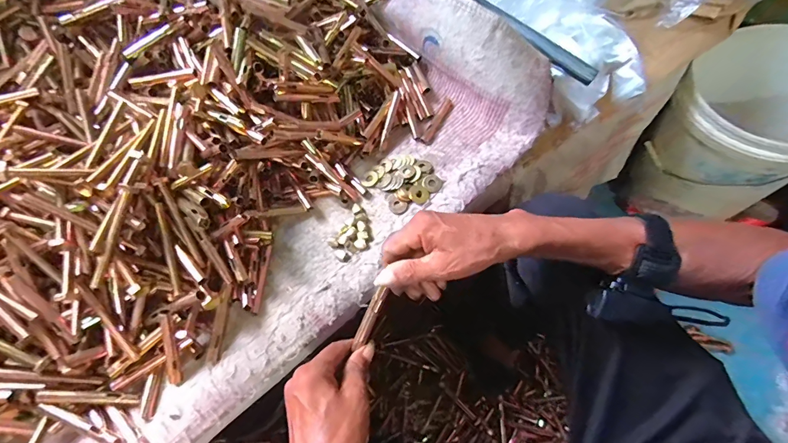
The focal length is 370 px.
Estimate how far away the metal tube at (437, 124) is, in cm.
53.4
